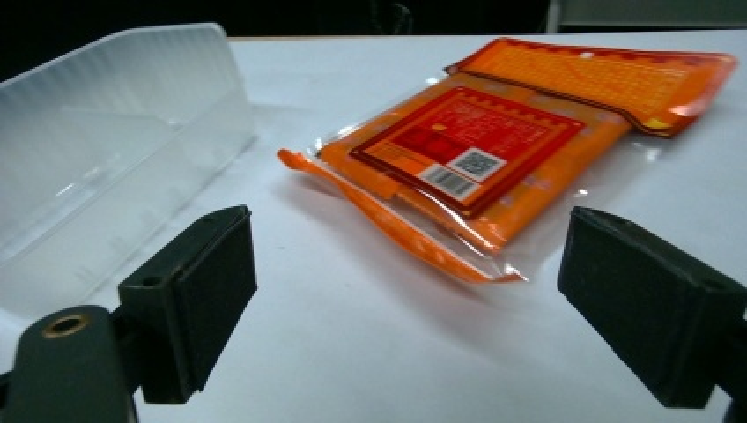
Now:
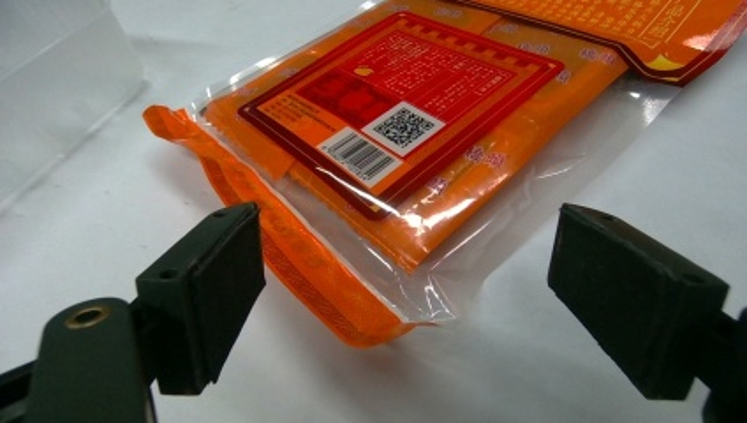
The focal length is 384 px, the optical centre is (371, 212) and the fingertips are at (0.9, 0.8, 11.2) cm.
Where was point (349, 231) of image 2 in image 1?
[447, 230]
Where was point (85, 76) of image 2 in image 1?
[223, 130]
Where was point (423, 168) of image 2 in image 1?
[495, 189]
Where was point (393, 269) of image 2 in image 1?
[481, 253]
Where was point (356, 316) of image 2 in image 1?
[462, 278]
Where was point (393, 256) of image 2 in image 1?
[481, 244]
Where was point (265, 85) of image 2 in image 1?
[364, 136]
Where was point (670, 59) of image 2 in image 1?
[660, 120]
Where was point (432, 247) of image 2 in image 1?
[508, 238]
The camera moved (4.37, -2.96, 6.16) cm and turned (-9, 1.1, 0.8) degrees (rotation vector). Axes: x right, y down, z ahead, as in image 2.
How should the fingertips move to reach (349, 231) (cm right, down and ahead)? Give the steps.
Match in image 1: (447, 230)
Lens distortion: small
With the camera's turn undone = (447, 230) rotated by (9, -1.1, -0.8) degrees = (440, 169)
Disparity in x = 440 - 349 = 91 px
Pixels from centre = 440 - 371 = 69 px
Depth = (focal length * move right - pixels from centre * move ahead) / disparity = (384 * 4.37 - 69 * 6.16) / 91 = (1678.08 - 425.04) / 91 = 1253.04 / 91 = 13.8 cm
Right of the camera = (x - centre x) * depth / focal length = (349 - 371) * 13.8 / 384 = -0.8 cm
Down from the camera = (y - centre y) * depth / focal length = (231 - 212) * 13.8 / 384 = 0.7 cm
Offset = (right, down, depth) - fingertips = (-0.8, 0.7, 13.8) - (0.9, 0.8, 11.2) = (-1.7, -0.1, 2.6) cm
Between the fingers? no
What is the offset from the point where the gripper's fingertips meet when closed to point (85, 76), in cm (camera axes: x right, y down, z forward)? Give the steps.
Match in image 1: (223, 130)
Lens distortion: small
With the camera's turn undone = (223, 130) rotated by (9, -1.1, -0.8) degrees = (206, 66)
Disparity in x = 206 - 85 = 121 px
Pixels from centre = 206 - 371 = -165 px
Depth = (focal length * move right - pixels from centre * move ahead) / disparity = (384 * 4.37 - (-165) * 6.16) / 121 = (1678.08 - (-1016.4)) / 121 = 2694.48 / 121 = 22.3 cm
Right of the camera ~ -16.8 cm
Down from the camera ~ -8.0 cm
Offset = (right, down, depth) - fingertips = (-16.8, -8.0, 22.3) - (0.9, 0.8, 11.2) = (-17.7, -8.8, 11.1) cm
Between the fingers? no
